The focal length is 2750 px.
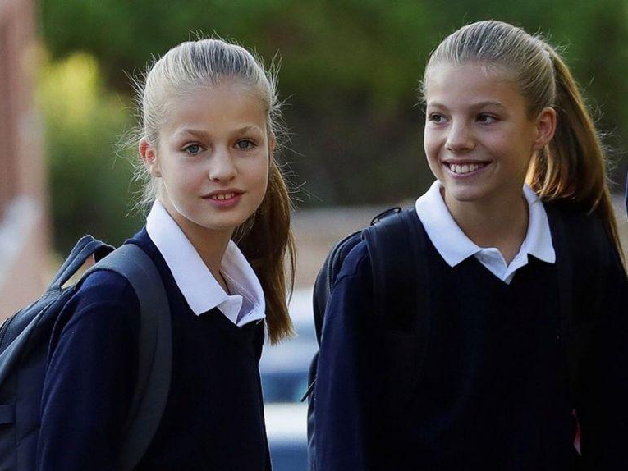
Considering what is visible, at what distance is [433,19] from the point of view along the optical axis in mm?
56246

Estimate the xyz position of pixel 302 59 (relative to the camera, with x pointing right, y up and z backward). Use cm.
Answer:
(-23, 359, -5606)

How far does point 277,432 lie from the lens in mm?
10726

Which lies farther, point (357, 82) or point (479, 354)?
point (357, 82)

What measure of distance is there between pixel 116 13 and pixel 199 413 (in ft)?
169

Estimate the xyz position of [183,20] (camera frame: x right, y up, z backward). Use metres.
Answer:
(-2.67, 4.40, -56.23)

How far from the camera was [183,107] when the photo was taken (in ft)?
19.1

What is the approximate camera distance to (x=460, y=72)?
255 inches

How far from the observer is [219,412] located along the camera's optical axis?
18.4 feet

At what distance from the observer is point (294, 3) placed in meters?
56.3

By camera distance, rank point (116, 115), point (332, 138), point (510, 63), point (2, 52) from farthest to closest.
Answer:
1. point (332, 138)
2. point (116, 115)
3. point (2, 52)
4. point (510, 63)

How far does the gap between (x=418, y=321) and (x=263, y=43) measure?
51.5 meters

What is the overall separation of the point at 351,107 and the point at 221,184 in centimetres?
5097

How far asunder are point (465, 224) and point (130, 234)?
3310cm

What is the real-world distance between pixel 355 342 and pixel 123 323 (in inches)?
36.8

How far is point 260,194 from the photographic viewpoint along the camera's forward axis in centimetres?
594

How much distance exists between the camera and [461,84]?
6.46 meters

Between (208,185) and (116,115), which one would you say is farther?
(116,115)

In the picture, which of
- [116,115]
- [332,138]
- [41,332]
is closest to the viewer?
[41,332]

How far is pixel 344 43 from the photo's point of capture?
187 feet

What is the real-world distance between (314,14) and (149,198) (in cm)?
5023

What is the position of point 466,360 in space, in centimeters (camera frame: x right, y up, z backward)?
(35, -28, -625)

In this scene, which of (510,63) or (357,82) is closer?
(510,63)
